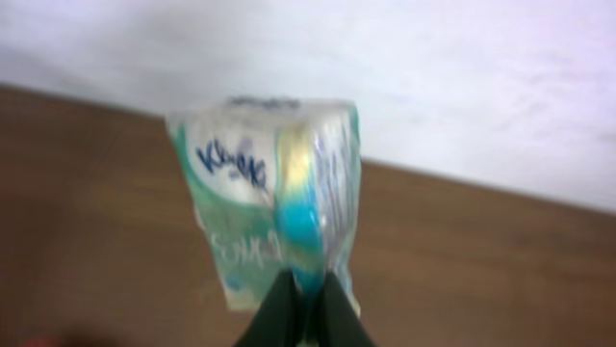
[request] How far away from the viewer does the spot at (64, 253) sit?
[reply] 353 millimeters.
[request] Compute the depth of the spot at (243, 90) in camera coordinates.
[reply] 372 millimeters.
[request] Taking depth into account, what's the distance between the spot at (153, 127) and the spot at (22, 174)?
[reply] 167 millimeters.
